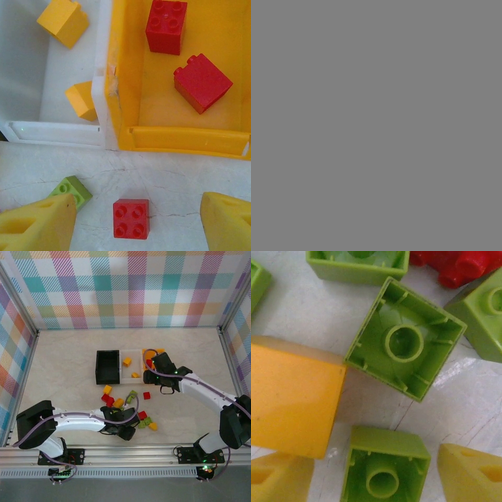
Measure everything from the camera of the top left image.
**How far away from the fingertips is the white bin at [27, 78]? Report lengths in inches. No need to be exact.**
The gap is 8 in.

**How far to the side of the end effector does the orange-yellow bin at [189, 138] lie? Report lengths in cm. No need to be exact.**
For the orange-yellow bin at [189, 138]: 4 cm to the right.

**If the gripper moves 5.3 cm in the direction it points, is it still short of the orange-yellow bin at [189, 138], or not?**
Yes

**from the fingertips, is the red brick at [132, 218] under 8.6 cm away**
No

